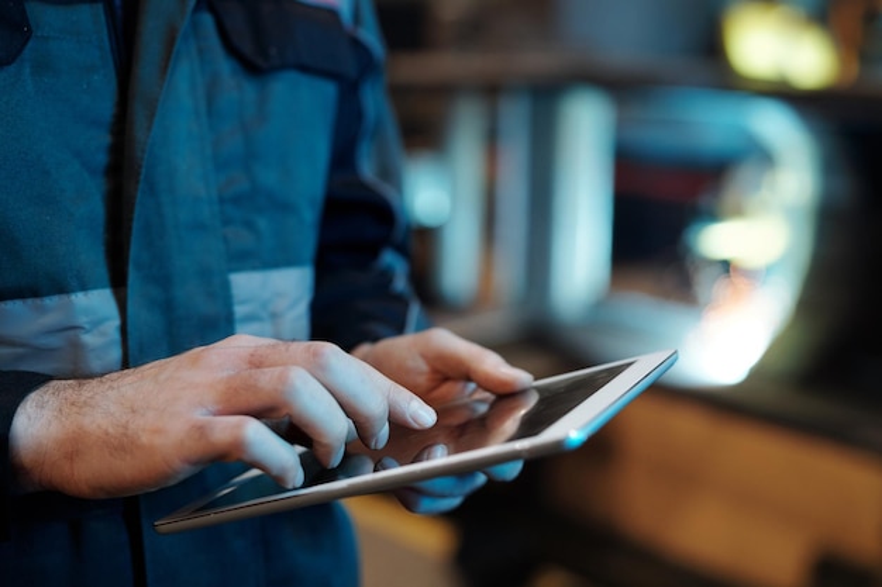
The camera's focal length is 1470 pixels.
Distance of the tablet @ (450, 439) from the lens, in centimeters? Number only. 61.7
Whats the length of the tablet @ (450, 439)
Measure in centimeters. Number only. 22.4
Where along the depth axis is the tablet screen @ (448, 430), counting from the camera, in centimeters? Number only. 63.6
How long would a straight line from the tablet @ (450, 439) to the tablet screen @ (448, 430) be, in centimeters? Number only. 1.9
